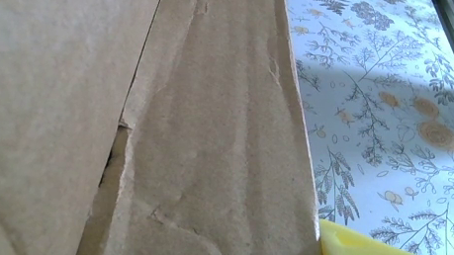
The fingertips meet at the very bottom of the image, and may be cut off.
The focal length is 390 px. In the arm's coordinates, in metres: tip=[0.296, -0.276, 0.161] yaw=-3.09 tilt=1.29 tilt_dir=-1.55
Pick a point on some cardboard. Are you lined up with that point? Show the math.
Cardboard: at (199, 250)
Spot straight below the gripper: (195, 248)
Offset right in the image ~ -0.002 m
Offset up in the image ~ -0.013 m
Image right, in the arm's axes = (cos(yaw), sin(yaw)) = (cos(-3.09), sin(-3.09)) = (-0.999, -0.052)
Image up, in the arm's axes = (-sin(yaw), cos(yaw)) = (0.052, -0.999)
Move = offset right * image right + offset up * image up = -0.002 * (-0.999, -0.052) + (-0.013) * (0.052, -0.999) = (0.001, 0.013) m
Goal = tip + move = (0.296, -0.276) + (0.001, 0.013) = (0.297, -0.263) m
Length of the move = sqrt(0.001**2 + 0.013**2) = 0.013 m
Lined up (within 0.02 m)? 0.013 < 0.02, so yes
